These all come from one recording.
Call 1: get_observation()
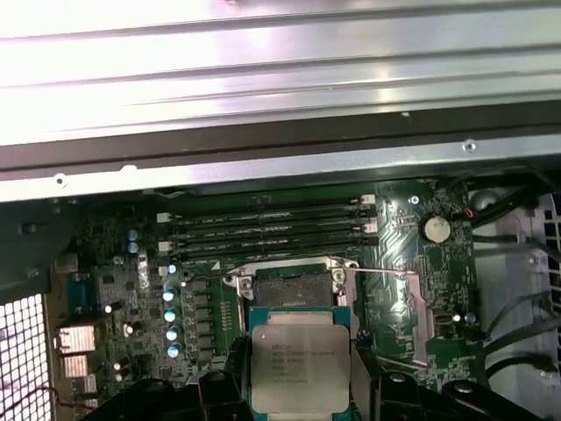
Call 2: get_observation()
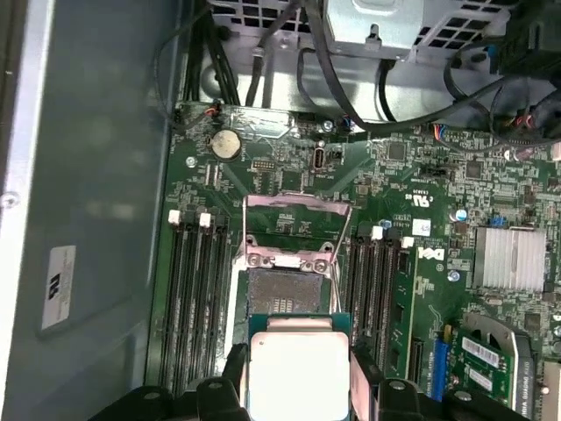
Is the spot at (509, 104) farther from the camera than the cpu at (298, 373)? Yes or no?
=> Yes.
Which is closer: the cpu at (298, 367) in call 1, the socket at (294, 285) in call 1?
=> cpu
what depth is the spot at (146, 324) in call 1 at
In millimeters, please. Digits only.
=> 261
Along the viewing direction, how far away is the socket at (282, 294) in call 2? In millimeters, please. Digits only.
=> 243
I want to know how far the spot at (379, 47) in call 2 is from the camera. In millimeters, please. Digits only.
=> 173
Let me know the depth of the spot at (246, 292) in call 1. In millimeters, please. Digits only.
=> 260
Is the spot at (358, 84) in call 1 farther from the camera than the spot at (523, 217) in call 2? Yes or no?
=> Yes.
